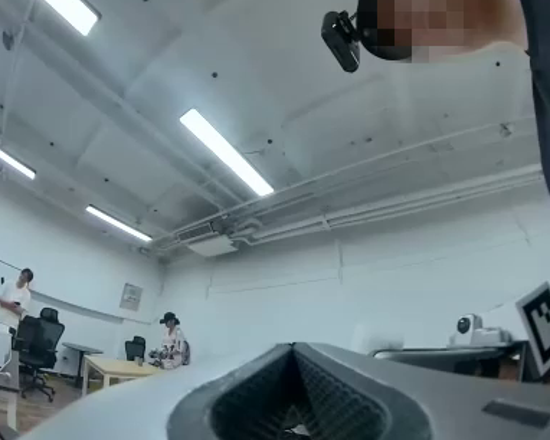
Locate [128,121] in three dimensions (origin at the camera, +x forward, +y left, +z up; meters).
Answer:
(2.437, 1.890, 1.292)

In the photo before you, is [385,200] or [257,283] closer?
[385,200]

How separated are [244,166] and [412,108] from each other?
90.37 inches

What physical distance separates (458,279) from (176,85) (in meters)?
4.155

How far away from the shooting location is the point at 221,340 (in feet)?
11.274

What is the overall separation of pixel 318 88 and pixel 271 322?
3312 mm

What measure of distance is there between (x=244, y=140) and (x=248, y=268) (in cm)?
221.4

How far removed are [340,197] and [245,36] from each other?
261.3 centimetres

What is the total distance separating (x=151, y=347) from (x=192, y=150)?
14.553 ft

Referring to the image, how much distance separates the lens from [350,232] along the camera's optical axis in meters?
3.224

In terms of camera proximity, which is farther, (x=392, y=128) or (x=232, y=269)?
(x=232, y=269)

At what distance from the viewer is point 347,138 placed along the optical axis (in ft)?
9.546

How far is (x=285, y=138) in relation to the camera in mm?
2948

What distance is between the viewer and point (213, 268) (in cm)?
436.0

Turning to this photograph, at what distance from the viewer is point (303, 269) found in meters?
3.324

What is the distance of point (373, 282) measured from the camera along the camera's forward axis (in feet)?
8.798

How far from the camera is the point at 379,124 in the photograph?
265.9 cm

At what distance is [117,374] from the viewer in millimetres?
1841

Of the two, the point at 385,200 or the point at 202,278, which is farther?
the point at 202,278

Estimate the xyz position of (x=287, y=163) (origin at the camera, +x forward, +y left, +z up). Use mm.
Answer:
(3282, -182, 874)

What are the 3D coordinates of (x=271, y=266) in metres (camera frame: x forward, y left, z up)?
(3.657, 0.065, -0.802)
